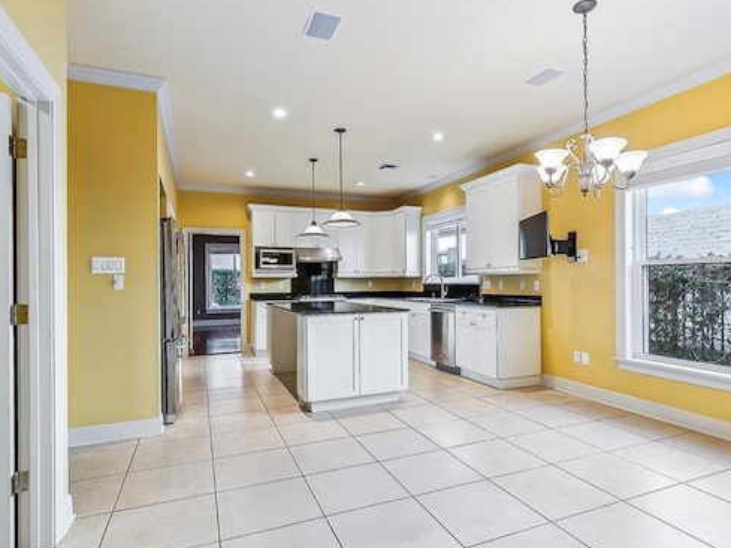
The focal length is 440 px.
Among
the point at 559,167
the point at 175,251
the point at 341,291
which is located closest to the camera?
the point at 559,167

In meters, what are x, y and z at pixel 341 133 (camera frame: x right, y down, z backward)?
(-0.25, -1.51, -4.76)

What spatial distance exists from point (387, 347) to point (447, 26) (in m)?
2.69

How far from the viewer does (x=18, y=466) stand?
6.31ft

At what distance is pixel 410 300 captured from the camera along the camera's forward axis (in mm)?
6694

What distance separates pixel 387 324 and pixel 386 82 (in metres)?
2.13

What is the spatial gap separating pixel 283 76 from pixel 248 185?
13.2 ft

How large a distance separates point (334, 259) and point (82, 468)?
16.6 ft

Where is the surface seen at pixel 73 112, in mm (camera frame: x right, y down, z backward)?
(-2150, -1191, -3317)

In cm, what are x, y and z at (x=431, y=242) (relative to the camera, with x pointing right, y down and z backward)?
(114, -54, -748)

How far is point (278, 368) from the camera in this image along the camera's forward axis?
5674 mm

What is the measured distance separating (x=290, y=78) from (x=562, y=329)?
362cm

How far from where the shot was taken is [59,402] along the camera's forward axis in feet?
6.67

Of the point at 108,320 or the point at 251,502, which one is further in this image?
the point at 108,320

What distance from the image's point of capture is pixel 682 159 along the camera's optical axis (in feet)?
11.2

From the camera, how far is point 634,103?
3794 mm

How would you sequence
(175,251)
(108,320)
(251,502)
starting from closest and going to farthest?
1. (251,502)
2. (108,320)
3. (175,251)

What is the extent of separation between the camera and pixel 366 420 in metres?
3.73

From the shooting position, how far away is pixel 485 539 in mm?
1960

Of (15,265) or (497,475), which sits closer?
(15,265)

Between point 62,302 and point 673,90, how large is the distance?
14.6ft

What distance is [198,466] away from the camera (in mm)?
2836

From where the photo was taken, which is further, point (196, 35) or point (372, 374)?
point (372, 374)
